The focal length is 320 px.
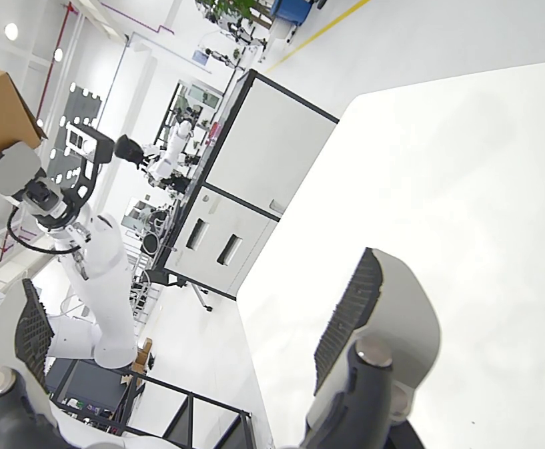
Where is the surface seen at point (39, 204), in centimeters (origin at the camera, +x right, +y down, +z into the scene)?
(-29.3, -2.9, 36.1)

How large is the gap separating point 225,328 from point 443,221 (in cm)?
264.6

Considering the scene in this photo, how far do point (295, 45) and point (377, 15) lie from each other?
2337 millimetres

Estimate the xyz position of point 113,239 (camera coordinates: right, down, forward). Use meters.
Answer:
(-0.279, 0.024, 0.526)

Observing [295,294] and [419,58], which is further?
[419,58]

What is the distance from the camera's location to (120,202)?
5109 mm

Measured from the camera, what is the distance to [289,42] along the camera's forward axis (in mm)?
5493

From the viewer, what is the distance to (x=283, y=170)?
112.2 cm

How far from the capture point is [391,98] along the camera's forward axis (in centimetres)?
67.6

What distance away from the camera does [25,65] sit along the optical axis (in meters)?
4.21

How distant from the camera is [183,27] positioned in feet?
18.38

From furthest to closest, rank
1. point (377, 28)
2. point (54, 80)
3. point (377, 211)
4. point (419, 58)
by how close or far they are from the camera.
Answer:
point (54, 80)
point (377, 28)
point (419, 58)
point (377, 211)

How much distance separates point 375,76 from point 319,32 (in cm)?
218.1

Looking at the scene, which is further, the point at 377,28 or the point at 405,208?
the point at 377,28

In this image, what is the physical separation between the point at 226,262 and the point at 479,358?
0.94 metres

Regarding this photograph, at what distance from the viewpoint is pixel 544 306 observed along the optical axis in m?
0.29

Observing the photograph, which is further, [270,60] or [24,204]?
[270,60]

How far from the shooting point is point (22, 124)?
29.7cm

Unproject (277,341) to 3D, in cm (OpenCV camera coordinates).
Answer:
(0.9, 22.4, 60.9)

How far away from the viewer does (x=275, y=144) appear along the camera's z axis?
1.09 m

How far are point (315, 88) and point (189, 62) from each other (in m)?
3.39

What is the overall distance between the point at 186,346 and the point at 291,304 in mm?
3265

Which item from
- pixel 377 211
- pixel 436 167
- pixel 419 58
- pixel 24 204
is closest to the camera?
pixel 24 204
